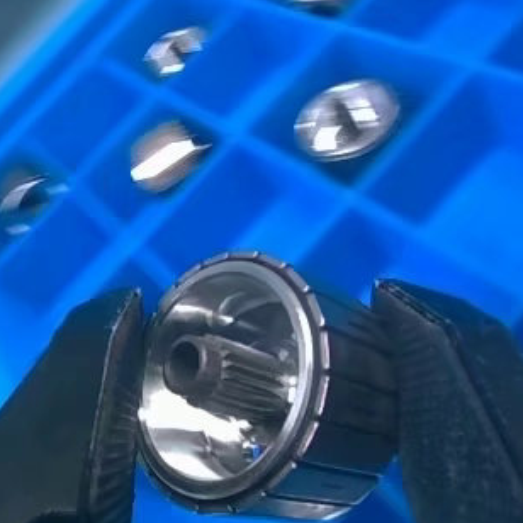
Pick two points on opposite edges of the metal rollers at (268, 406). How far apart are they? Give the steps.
Real size ≈ 3.4 cm
Opposite edges: (259, 515), (280, 262)
Size in the image = sqrt((280 - 259)^2 + (515 - 262)^2) = 254 px
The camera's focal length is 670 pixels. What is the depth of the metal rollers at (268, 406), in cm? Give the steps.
Distance = focal length * real size / size in the image = 670 * 3.4 / 254 = 9.0 cm
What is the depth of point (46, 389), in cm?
7.6
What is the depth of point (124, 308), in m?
0.095
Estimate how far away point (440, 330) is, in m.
0.081
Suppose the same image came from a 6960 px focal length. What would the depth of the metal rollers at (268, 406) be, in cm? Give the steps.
Distance = focal length * real size / size in the image = 6960 * 3.4 / 254 = 93.2 cm
